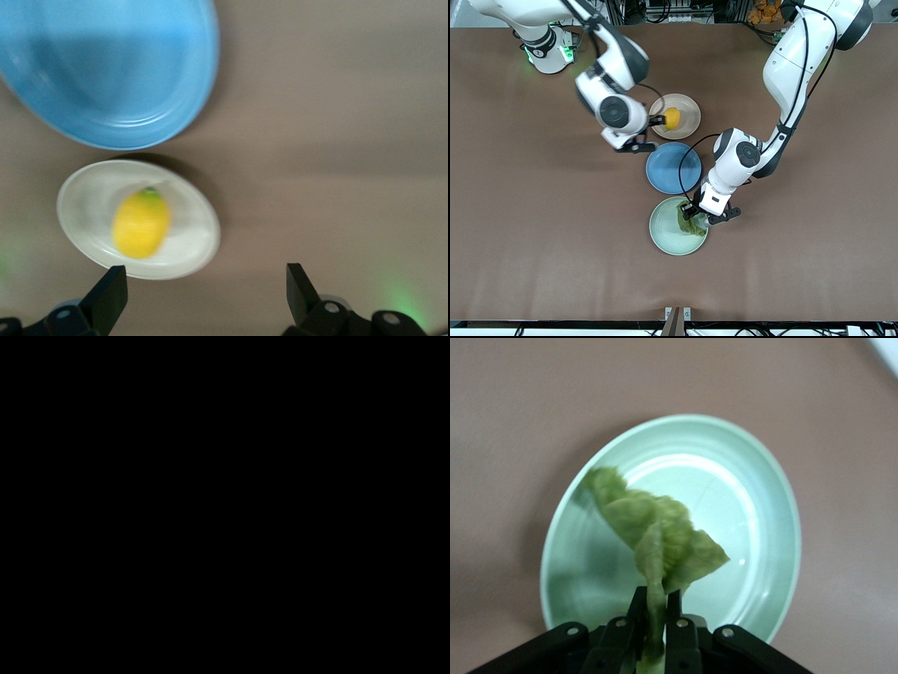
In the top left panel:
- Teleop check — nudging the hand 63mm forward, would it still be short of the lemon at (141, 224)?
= yes
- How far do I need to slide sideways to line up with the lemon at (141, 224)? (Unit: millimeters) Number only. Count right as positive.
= -84
